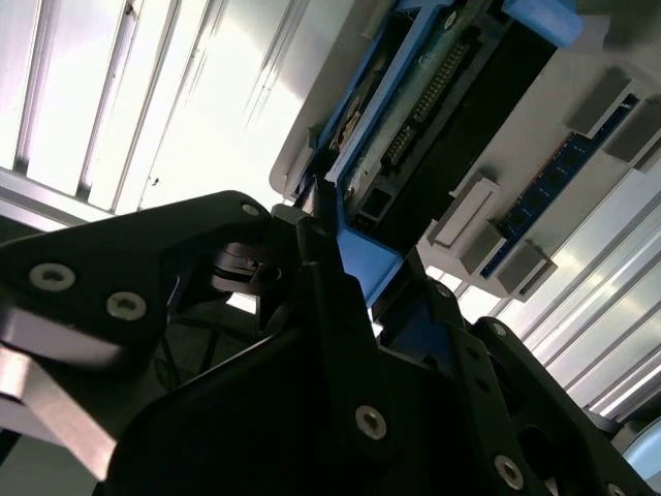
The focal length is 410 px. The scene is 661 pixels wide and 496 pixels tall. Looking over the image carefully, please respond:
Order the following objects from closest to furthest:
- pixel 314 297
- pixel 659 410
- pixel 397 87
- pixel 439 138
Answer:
1. pixel 314 297
2. pixel 439 138
3. pixel 397 87
4. pixel 659 410

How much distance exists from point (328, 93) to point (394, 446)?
224 mm

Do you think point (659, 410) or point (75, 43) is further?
point (659, 410)

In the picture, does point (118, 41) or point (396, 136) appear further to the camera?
point (118, 41)

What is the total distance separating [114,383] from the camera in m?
0.06

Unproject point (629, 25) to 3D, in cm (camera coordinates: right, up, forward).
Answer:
(8.2, 6.1, 11.1)

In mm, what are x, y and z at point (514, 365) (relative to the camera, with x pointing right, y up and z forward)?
(49, -31, 107)

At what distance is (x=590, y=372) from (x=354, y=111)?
345 mm

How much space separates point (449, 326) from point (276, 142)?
0.19 metres

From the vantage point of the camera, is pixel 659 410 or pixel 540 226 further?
pixel 659 410

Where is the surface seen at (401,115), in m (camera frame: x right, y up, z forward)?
(0.021, 0.038, 0.119)

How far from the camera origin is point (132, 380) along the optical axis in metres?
0.07

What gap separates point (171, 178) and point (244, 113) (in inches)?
2.66

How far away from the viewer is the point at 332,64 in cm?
24.1

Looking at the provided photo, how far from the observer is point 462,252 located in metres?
0.29

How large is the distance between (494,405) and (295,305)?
1.79 inches

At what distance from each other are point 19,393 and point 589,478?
103 millimetres

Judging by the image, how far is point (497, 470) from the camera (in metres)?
0.07

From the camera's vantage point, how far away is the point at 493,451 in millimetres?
69

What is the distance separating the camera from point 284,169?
0.877ft

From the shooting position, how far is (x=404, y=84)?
0.13 meters

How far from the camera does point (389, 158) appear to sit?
0.386 ft

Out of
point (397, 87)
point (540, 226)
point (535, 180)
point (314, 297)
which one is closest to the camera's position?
point (314, 297)
